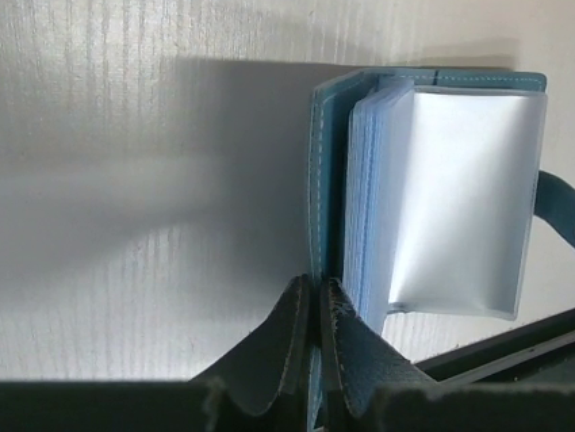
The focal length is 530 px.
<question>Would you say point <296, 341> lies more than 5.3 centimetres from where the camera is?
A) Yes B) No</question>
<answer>A</answer>
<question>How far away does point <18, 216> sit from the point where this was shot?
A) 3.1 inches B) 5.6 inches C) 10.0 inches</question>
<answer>B</answer>
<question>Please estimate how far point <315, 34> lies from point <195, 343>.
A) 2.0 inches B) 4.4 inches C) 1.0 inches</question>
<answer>B</answer>
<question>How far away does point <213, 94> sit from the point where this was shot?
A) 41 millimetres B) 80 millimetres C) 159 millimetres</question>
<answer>C</answer>
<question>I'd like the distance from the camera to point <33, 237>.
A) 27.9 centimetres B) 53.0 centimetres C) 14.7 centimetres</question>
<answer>C</answer>
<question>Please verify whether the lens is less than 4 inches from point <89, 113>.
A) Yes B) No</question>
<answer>B</answer>
